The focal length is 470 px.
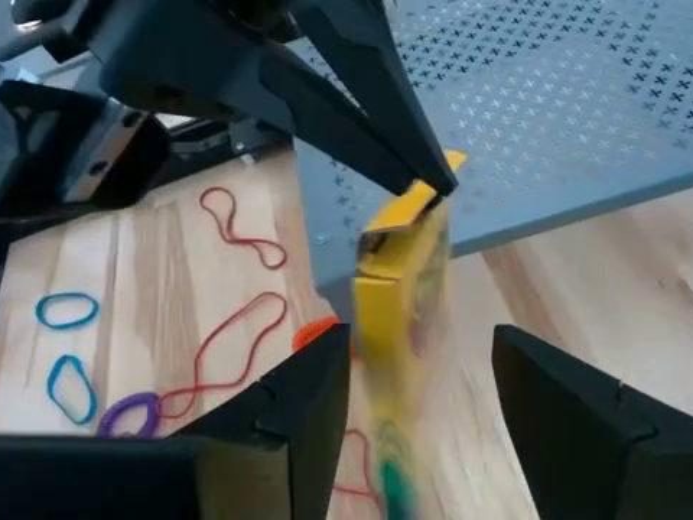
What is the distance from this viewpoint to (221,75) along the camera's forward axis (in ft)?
0.361

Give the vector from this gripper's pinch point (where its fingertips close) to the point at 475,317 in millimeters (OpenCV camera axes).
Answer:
(86, 27, 262)

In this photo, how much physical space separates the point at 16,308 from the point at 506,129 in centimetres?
52.5

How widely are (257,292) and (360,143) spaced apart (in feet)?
1.144

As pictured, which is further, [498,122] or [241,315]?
[241,315]

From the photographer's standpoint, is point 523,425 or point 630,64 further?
point 630,64

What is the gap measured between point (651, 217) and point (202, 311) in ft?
1.330

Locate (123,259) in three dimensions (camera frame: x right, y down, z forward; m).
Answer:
(-0.237, -0.001, 0.517)

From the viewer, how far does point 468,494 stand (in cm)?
30.5

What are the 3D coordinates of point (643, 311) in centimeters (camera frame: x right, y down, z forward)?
(22.2, 3.8, 33.5)

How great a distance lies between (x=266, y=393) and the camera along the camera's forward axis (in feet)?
0.231

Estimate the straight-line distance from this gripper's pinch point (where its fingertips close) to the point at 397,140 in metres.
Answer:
0.047

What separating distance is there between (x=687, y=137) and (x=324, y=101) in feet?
0.709

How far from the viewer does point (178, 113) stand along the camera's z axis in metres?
0.121

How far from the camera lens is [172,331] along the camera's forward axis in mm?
446

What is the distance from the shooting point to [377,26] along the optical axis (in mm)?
103

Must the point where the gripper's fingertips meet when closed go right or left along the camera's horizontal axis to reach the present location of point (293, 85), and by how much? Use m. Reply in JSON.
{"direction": "left", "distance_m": 0.030}

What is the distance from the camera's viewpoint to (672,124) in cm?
23.3

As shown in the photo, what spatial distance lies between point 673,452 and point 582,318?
331 mm

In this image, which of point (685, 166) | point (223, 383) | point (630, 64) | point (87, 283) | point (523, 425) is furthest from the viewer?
point (87, 283)

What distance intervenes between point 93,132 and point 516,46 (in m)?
0.265

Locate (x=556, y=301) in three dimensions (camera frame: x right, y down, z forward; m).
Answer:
(0.166, 0.032, 0.359)

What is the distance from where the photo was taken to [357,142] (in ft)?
0.364

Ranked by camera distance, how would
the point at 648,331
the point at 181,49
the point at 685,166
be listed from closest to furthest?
the point at 181,49, the point at 685,166, the point at 648,331

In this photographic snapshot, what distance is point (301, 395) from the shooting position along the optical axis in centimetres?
7.0

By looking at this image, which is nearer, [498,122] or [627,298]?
[498,122]

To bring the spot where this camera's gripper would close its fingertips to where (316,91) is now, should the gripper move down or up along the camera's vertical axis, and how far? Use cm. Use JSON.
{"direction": "up", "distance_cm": 5.8}
